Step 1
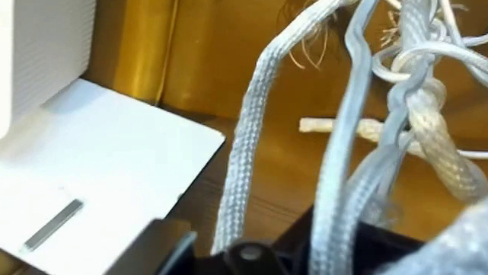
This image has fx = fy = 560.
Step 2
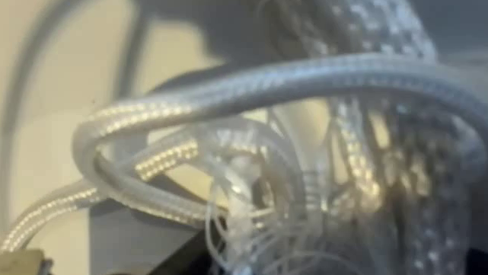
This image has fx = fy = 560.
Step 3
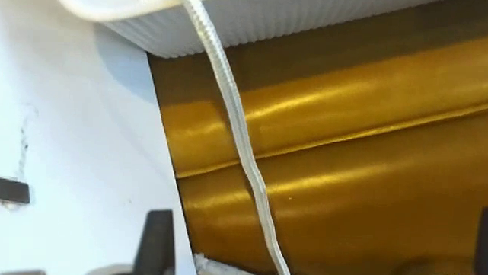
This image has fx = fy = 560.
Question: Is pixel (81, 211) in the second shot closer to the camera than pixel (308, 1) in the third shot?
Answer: yep

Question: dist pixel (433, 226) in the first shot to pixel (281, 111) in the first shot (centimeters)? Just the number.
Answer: 18.6

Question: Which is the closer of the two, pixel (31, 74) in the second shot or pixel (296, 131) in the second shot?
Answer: pixel (296, 131) in the second shot

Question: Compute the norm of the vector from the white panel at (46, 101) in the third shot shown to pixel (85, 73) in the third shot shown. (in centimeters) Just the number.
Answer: 4.4

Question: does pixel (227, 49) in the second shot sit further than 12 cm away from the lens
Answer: yep

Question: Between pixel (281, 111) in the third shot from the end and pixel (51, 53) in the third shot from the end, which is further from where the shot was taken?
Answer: pixel (281, 111) in the third shot from the end

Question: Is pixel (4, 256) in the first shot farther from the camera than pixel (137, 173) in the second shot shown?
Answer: yep

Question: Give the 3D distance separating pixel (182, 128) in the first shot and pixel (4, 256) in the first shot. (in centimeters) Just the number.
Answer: 20.1

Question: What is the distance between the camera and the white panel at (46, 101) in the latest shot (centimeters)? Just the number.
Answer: 27.4

